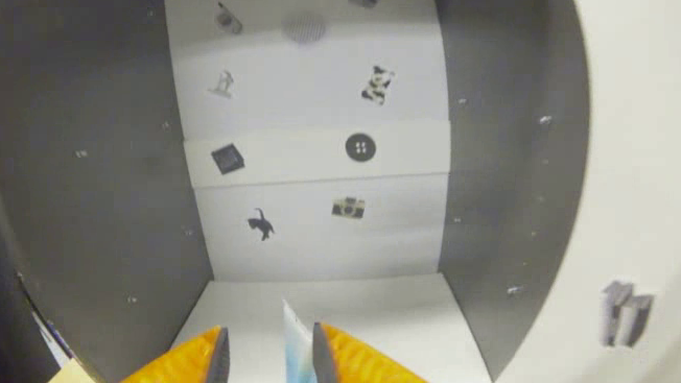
- 10 cm: is the spot at pixel (24,274) farther than that from the camera? Write 1 for yes and 0 for no.
- 1
- Now find how far the white back panel seen at (306,110) is from the spot at pixel (475,147). Use cm.
- ~21.7 cm
- Tell which is farther away: the spot at pixel (34,375) or the spot at pixel (276,96).
- The spot at pixel (34,375)
